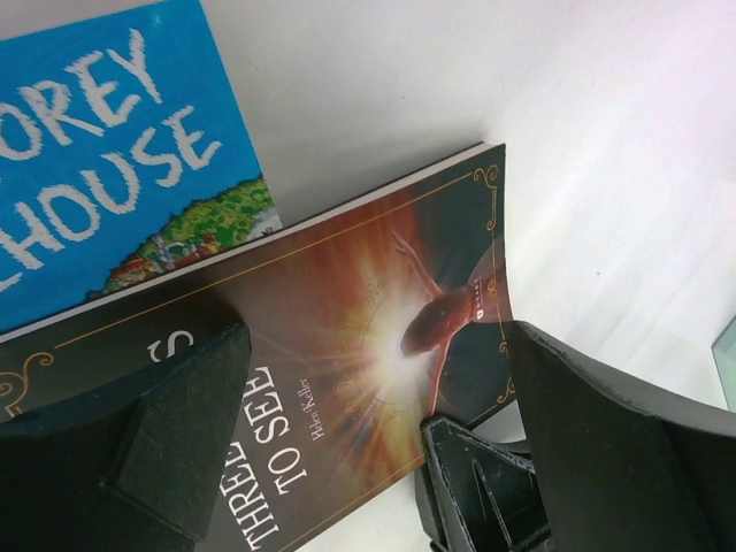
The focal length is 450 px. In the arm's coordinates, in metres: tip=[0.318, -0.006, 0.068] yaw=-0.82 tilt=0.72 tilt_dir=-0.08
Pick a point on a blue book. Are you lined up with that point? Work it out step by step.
Blue book: pixel (131, 175)
Where the gripper would land, going straight down: (336, 302)
Error right in the picture ~ -0.059 m
Error up in the picture ~ 0.054 m
Picture right, in the arm's axes = (cos(yaw), sin(yaw)) = (cos(-0.82), sin(-0.82)) = (0.682, -0.731)
Picture up, in the arm's axes = (-sin(yaw), cos(yaw)) = (0.731, 0.682)
Move = error right * picture right + error up * picture up = -0.059 * (0.682, -0.731) + 0.054 * (0.731, 0.682) = (-0.001, 0.080) m
Goal = tip + move = (0.318, -0.006) + (-0.001, 0.080) = (0.317, 0.074) m
Length of the move = sqrt((-0.001)**2 + 0.080**2) = 0.080 m
Lined up (within 0.02 m)? 0.080 >= 0.02, so no
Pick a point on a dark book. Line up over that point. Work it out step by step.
Dark book: pixel (374, 307)
Where the gripper would land, going straight down: (336, 302)
Error right in the picture ~ 0.017 m
Error up in the picture ~ -0.007 m
Picture right, in the arm's axes = (cos(yaw), sin(yaw)) = (cos(-0.82), sin(-0.82)) = (0.682, -0.731)
Picture up, in the arm's axes = (-sin(yaw), cos(yaw)) = (0.731, 0.682)
Move = error right * picture right + error up * picture up = 0.017 * (0.682, -0.731) + (-0.007) * (0.731, 0.682) = (0.006, -0.017) m
Goal = tip + move = (0.318, -0.006) + (0.006, -0.017) = (0.324, -0.023) m
Length of the move = sqrt(0.006**2 + (-0.017)**2) = 0.018 m
Lined up to begin with (within 0.02 m)? 0.018 < 0.02, so yes
